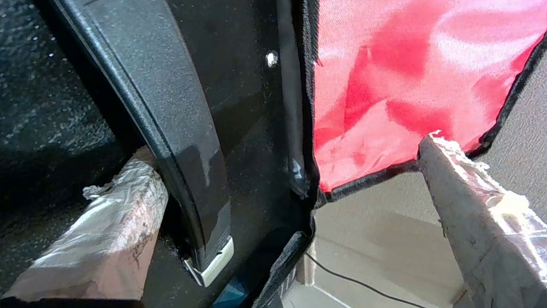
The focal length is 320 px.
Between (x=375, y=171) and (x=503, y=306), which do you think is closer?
(x=503, y=306)

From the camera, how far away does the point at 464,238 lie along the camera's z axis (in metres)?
0.092

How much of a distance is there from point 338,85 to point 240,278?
0.154 m

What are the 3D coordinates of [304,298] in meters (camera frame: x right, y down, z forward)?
(0.074, 0.344, 0.759)

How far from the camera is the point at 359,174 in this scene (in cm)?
27.5

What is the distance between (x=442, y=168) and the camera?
0.350 feet

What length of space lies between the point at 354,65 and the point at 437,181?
4.43 inches

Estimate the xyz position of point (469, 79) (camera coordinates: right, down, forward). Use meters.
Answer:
(0.142, -0.054, 0.235)

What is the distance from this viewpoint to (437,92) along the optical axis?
23.6 cm

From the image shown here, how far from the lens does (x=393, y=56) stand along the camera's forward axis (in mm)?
205

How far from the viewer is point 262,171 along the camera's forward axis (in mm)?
214

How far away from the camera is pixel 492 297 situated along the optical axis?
0.259 ft

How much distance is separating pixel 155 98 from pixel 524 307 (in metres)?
0.108

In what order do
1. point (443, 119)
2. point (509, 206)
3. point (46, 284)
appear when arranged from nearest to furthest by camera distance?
point (46, 284)
point (509, 206)
point (443, 119)

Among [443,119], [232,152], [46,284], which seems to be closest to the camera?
[46,284]

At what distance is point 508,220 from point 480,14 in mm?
170

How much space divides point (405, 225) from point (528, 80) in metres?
0.248

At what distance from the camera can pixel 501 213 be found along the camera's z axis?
0.084 meters

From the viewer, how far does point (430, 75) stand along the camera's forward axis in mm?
223

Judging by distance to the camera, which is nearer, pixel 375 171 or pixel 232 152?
pixel 232 152

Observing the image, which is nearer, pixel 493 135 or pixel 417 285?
pixel 493 135

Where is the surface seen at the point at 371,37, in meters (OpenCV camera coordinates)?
(0.057, -0.068, 0.191)

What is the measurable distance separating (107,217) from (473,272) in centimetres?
9.8
